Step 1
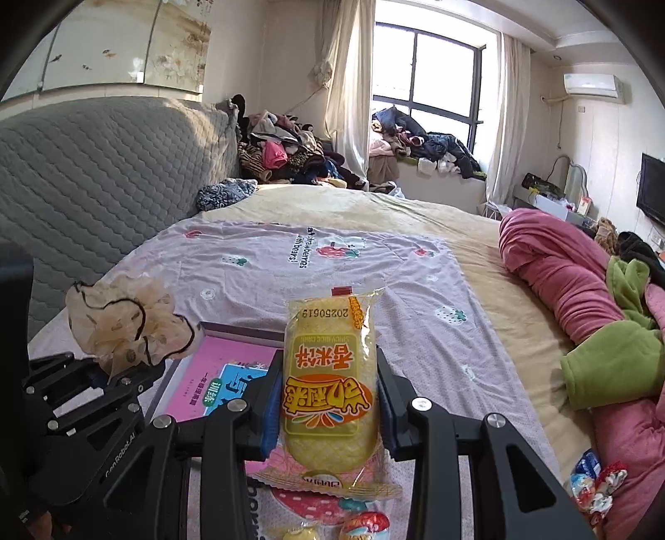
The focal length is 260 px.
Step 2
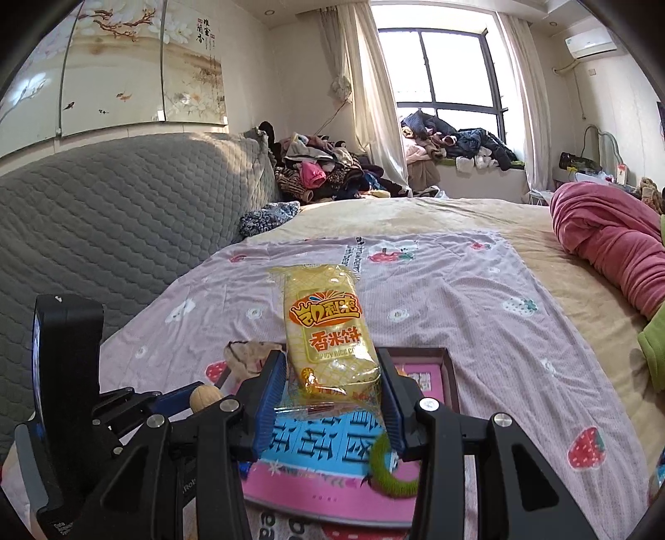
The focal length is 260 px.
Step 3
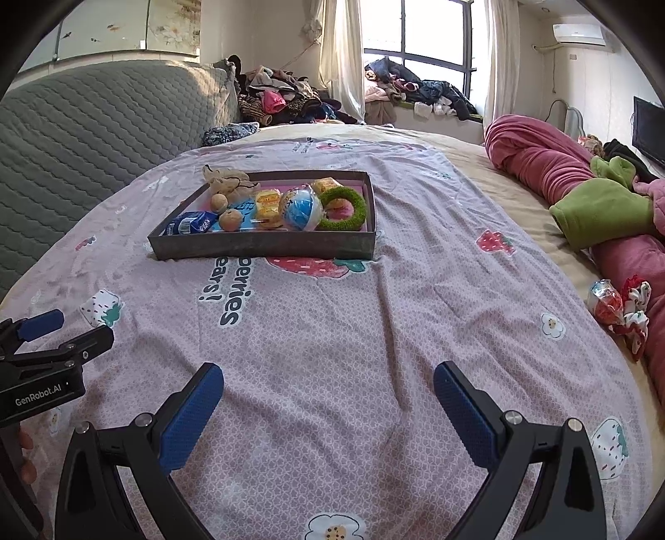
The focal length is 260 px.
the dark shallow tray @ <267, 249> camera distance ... 0.3 meters
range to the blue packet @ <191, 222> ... 0.3 meters
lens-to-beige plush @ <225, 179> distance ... 0.4 meters
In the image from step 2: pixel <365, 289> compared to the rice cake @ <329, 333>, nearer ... the rice cake @ <329, 333>
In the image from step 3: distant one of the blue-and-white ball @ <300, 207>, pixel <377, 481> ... the blue-and-white ball @ <300, 207>
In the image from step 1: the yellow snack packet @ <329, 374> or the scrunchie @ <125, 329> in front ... the yellow snack packet
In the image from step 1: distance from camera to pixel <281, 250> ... 0.7 meters
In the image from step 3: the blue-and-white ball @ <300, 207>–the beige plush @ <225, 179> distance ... 0.2 meters
